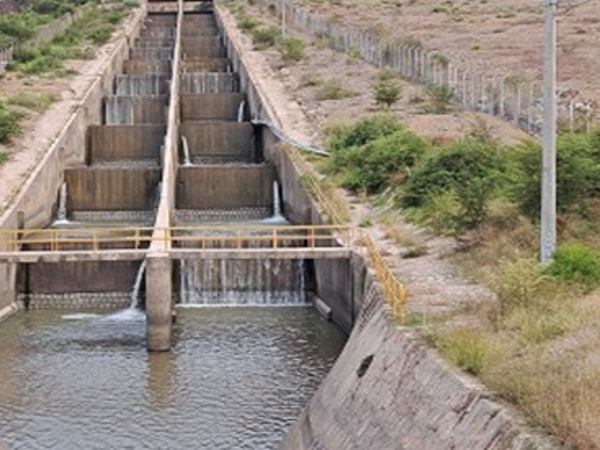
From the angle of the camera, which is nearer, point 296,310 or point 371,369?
point 371,369

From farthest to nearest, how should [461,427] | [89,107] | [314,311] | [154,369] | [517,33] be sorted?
[517,33] > [89,107] > [314,311] > [154,369] > [461,427]

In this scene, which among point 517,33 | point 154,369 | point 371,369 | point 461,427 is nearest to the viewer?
point 461,427

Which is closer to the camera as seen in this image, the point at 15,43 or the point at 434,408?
the point at 434,408

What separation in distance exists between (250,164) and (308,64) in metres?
16.9

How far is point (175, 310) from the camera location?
31355 millimetres

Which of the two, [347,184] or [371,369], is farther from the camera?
[347,184]

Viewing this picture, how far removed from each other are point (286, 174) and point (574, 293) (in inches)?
1093

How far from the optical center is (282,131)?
47.8 metres

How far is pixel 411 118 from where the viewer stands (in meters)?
46.2

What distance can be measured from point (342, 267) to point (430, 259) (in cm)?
341

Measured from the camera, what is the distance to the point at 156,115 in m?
58.6

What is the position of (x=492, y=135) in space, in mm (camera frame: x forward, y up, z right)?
(39572, 3179, 6747)

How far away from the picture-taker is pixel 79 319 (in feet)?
100

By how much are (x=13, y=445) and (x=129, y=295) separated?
12425mm

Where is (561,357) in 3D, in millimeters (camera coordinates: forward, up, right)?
(12642, -1478, 2900)

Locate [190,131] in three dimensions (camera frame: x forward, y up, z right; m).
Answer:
(52.88, 4.52, -5.32)

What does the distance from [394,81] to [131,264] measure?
87.4 ft

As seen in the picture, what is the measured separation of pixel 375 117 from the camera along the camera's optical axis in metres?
45.0

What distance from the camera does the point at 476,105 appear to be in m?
48.4

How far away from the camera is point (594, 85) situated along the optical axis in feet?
167

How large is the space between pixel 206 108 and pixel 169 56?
18067 millimetres

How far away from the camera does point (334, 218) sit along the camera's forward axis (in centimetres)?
3246
